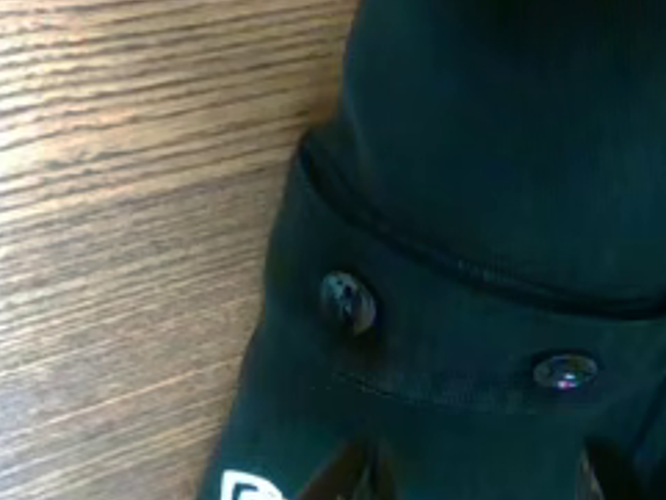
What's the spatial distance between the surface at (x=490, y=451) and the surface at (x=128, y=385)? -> About 85 millimetres
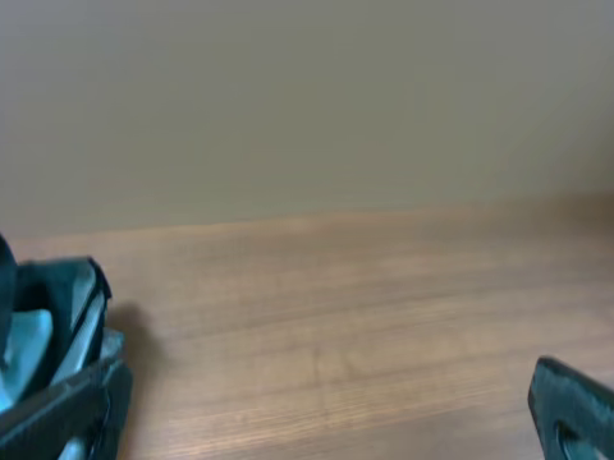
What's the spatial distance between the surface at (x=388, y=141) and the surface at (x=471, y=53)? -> About 169 millimetres
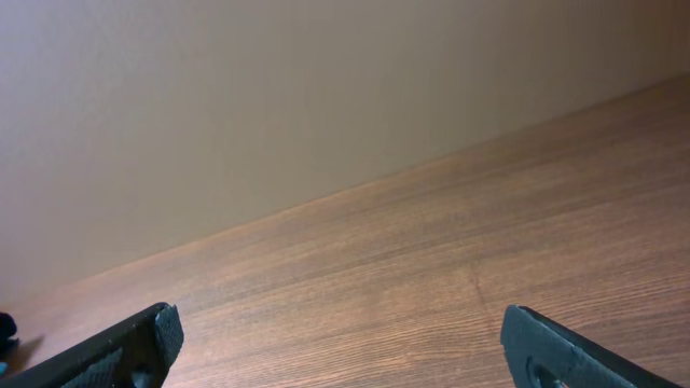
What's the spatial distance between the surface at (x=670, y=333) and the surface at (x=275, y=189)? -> About 540 millimetres
